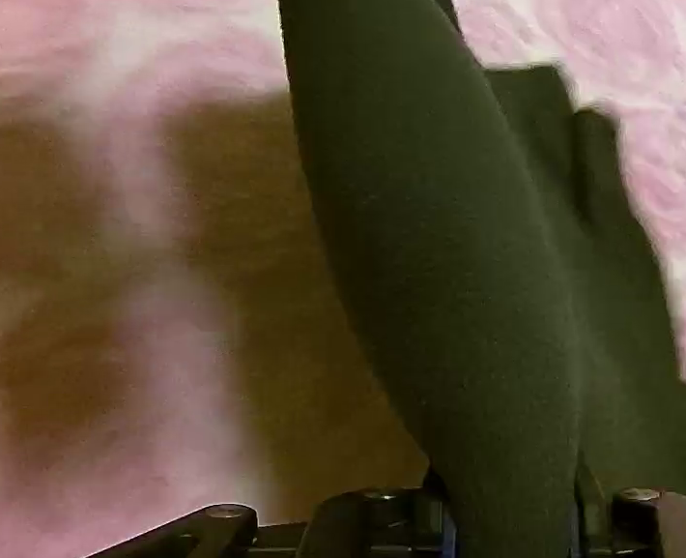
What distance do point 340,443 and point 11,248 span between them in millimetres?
171

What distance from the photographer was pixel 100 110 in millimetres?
332

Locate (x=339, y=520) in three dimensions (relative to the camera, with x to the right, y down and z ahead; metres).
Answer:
(-0.001, 0.032, 0.091)

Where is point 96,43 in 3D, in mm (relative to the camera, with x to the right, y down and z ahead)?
(-133, -121, 346)

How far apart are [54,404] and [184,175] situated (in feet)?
0.388

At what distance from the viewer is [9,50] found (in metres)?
0.338

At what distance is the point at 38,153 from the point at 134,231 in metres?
0.067

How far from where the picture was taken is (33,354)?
0.284 meters

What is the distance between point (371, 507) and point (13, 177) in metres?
0.282

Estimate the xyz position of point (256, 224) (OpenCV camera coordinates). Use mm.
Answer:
(-39, -24, 321)

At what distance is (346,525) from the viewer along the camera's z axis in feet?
0.295

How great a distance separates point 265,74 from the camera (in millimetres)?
352

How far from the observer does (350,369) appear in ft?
0.988

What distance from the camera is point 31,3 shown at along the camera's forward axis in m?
0.350

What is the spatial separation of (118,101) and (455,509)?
0.294 meters

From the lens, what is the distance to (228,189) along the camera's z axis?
0.326m

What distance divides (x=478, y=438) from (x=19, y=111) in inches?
12.16

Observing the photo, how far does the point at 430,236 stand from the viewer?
111 millimetres
